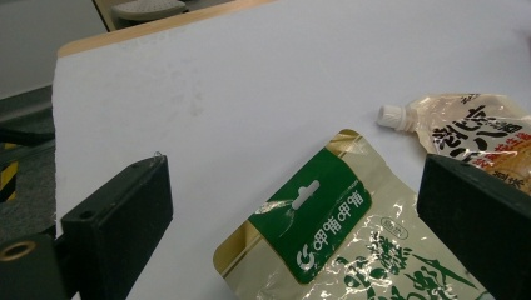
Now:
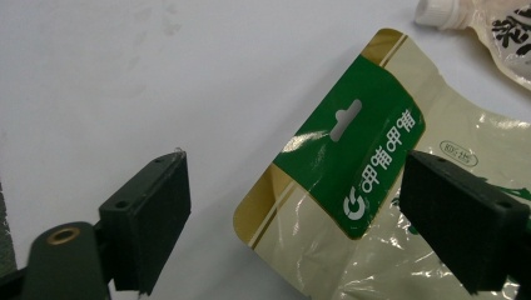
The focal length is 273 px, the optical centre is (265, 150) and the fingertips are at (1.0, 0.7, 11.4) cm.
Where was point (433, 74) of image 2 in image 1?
[381, 165]
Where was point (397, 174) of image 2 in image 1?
[344, 239]
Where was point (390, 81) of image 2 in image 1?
[344, 169]
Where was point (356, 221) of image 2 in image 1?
[306, 271]
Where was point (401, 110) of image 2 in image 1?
[352, 190]
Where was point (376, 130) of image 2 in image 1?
[330, 204]
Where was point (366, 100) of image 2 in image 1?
[323, 181]
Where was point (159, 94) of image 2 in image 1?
[179, 159]
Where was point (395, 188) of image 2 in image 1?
[340, 249]
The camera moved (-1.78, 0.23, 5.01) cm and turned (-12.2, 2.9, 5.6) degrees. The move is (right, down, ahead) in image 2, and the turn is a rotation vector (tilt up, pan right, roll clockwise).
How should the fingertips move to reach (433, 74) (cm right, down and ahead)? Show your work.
Same point in image 1: (381, 165)
Lens distortion: small
With the camera's turn undone = (381, 165) rotated by (12.2, -2.9, -5.6) degrees = (365, 96)
Parallax in x = 365 − 433 = -68 px
Pixels from centre = 365 − 265 = 100 px
Depth = (focal length × move right − pixels from centre × move ahead) / parallax = (273 × (-1.78) − 100 × 5.01) / (-68) = (-485.94 − 501) / (-68) = -986.94 / (-68) = 14.5 cm
Right of the camera = (x − centre x) × depth / focal length = (433 − 265) × 14.5 / 273 = 8.9 cm
Down from the camera = (y − centre y) × depth / focal length = (74 − 150) × 14.5 / 273 = -4.0 cm
Offset = (right, down, depth) − fingertips = (8.9, -4.0, 14.5) − (1.0, 0.7, 11.4) = (7.9, -4.7, 3.1) cm
Between the fingers? no
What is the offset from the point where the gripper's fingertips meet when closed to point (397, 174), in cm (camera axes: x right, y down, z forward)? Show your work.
Same point in image 1: (344, 239)
Lens distortion: small
With the camera's turn undone = (344, 239) rotated by (12.2, -2.9, -5.6) degrees = (331, 170)
Parallax in x = 331 − 397 = -66 px
Pixels from centre = 331 − 265 = 66 px
Depth = (focal length × move right − pixels from centre × move ahead) / parallax = (273 × (-1.78) − 66 × 5.01) / (-66) = (-485.94 − 330.66) / (-66) = -816.6 / (-66) = 12.4 cm
Right of the camera = (x − centre x) × depth / focal length = (397 − 265) × 12.4 / 273 = 6.0 cm
Down from the camera = (y − centre y) × depth / focal length = (174 − 150) × 12.4 / 273 = 1.1 cm
Offset = (right, down, depth) − fingertips = (6.0, 1.1, 12.4) − (1.0, 0.7, 11.4) = (5.0, 0.4, 1.0) cm
Between the fingers? no
